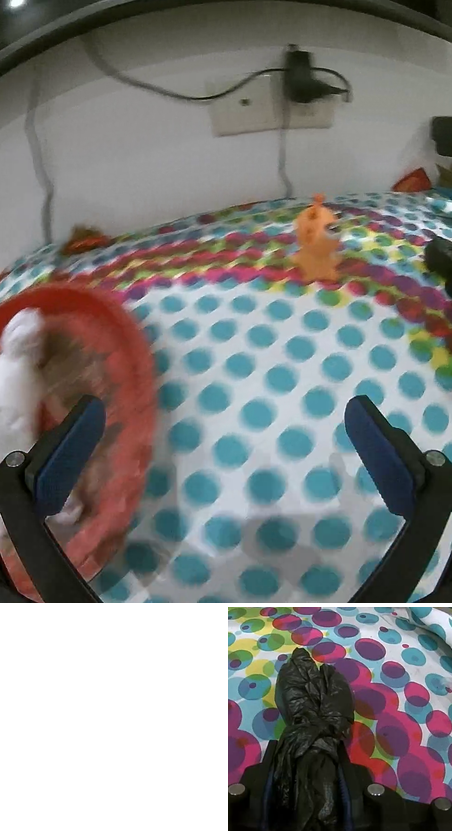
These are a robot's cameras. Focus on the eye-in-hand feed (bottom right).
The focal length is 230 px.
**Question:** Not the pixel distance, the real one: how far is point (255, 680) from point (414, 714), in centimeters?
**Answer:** 12.1 cm

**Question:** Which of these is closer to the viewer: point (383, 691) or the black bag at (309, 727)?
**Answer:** the black bag at (309, 727)

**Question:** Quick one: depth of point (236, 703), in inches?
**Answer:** 5.6 in

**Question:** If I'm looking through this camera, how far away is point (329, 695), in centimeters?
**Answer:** 11.2 cm

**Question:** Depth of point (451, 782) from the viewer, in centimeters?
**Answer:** 13.2 cm

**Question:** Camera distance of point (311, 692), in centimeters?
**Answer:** 10.9 cm

